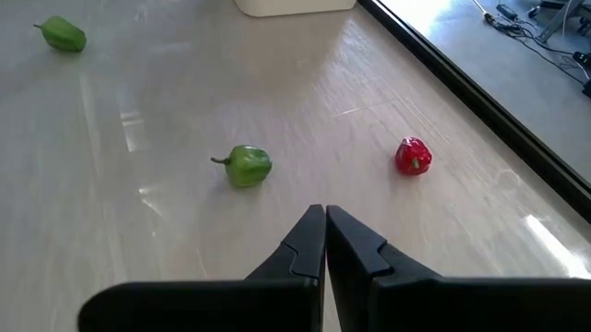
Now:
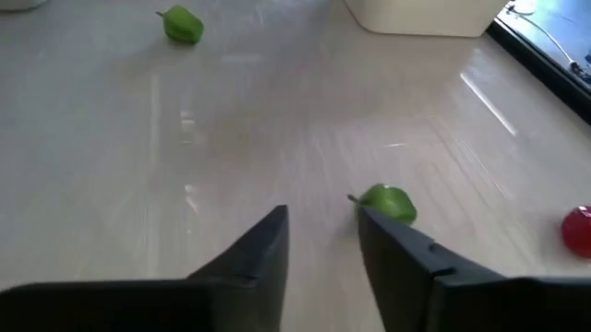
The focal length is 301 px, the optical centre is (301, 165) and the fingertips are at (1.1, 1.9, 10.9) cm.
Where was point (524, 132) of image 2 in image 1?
[380, 87]
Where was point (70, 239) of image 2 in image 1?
out of view
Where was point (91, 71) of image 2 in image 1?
out of view
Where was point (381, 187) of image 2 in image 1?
[242, 148]
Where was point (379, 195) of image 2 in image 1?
[238, 154]
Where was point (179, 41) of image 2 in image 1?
[63, 51]
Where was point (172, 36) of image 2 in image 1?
[55, 46]
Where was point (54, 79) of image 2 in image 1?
out of view
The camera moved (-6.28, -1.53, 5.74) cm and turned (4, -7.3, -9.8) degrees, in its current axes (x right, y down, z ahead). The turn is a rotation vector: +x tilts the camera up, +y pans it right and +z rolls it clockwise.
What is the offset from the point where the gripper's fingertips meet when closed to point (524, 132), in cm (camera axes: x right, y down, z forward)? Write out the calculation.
In image 1: (380, 87)
Lens distortion: small
With the camera's turn undone = (380, 87) rotated by (-4, 7.3, 9.8) degrees = (432, 124)
Disparity in x = 432 − 524 = -92 px
Pixels from centre = 432 − 301 = 131 px
Depth = (focal length × move right − pixels from centre × move ahead) ÷ disparity = (301 × (-6.28) − 131 × 5.74) ÷ (-92) = (-1890.28 − 751.94) ÷ (-92) = -2642.22 ÷ (-92) = 28.7 cm
Right of the camera ≈ 21.6 cm
Down from the camera ≈ -3.2 cm
From the fingertips = (right, down, depth) − fingertips = (21.6, -3.2, 28.7) − (1.1, 1.9, 10.9) = (20.5, -5.1, 17.8) cm
Between the fingers? no
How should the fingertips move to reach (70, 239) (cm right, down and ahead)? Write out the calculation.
In image 1: out of view, so can't triangulate
Depth by eye ≈ 15.6 cm
Right of the camera = (x − centre x) × depth ÷ focal length = (70 − 301) × 15.6 ÷ 301 = -12.0 cm
Down from the camera = (y − centre y) × depth ÷ focal length = (239 − 165) × 15.6 ÷ 301 = 3.8 cm
From the fingertips = (right, down, depth) − fingertips = (-12.0, 3.8, 15.6) − (1.1, 1.9, 10.9) = (-13.1, 1.9, 4.7) cm
Between the fingers? no
